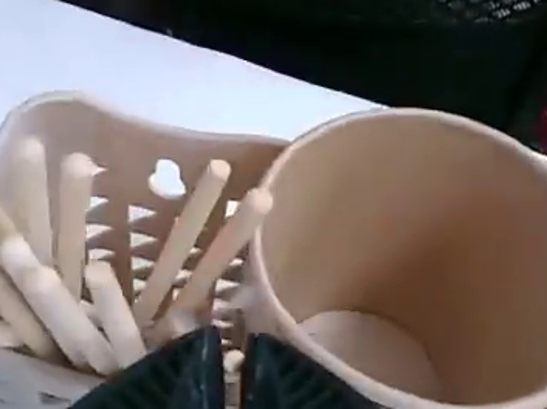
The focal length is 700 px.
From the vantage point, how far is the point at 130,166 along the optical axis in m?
0.207

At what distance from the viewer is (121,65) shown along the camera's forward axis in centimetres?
45.6

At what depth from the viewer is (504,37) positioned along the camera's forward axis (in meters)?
0.734

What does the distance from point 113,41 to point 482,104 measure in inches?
18.53

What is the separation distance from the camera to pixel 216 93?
1.481 feet

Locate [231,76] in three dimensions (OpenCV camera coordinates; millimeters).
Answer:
(-28, -84, 465)

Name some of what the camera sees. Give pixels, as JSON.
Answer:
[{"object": "paper cup", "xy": [433, 282]}]

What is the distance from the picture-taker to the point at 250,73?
470 mm

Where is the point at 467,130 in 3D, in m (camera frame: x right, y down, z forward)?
(0.051, -0.020, 0.188)

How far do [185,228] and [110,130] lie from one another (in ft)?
0.175

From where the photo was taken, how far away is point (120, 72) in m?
0.451

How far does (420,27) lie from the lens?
2.373 feet

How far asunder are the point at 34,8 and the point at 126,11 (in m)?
1.168

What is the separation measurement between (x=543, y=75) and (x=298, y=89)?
15.64 inches

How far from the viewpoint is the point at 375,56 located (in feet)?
2.469
